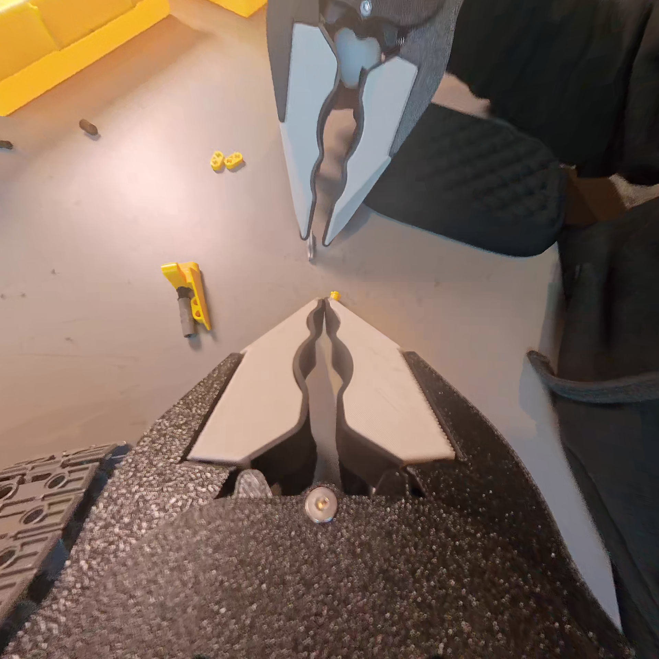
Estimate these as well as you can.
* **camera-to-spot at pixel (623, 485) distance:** 14 cm
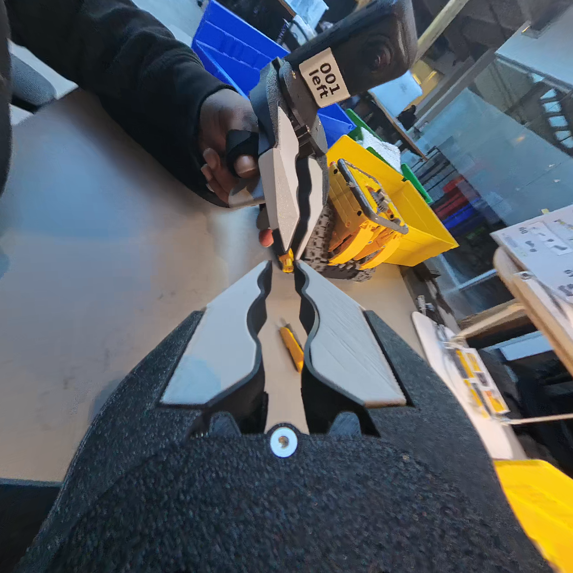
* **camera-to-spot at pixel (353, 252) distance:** 27 cm
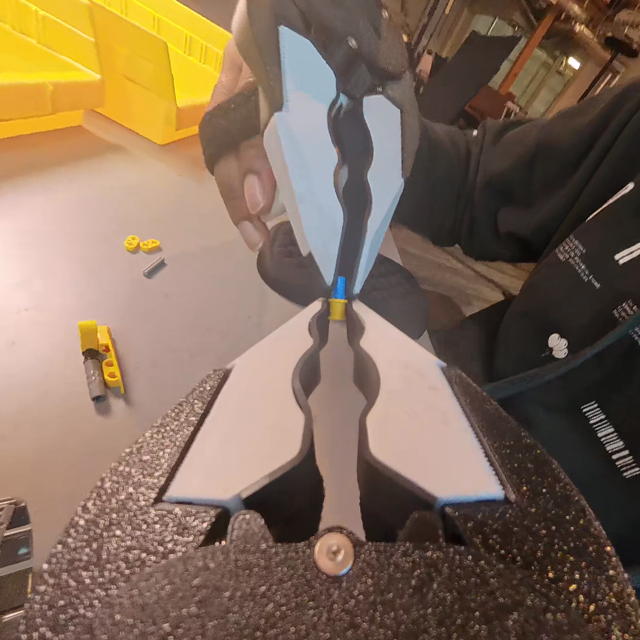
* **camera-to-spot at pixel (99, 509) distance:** 6 cm
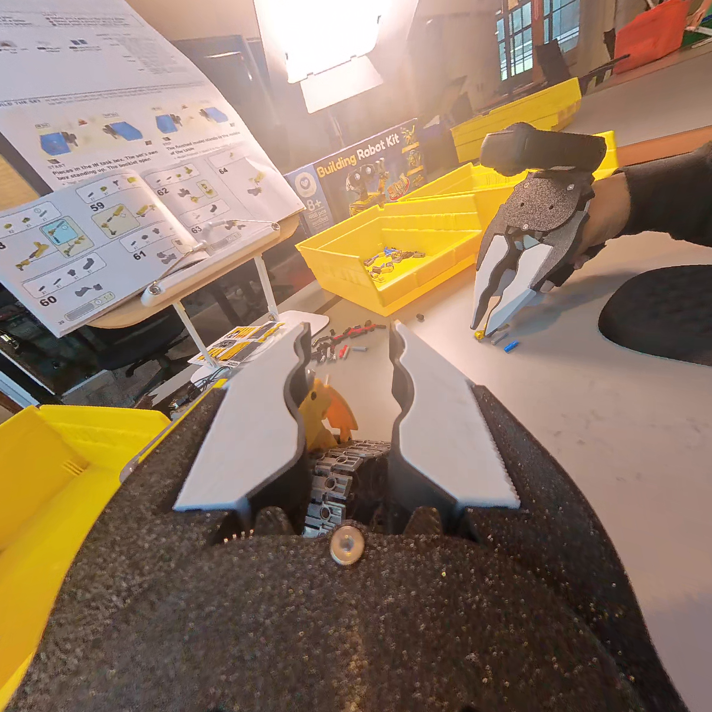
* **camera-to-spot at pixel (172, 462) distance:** 7 cm
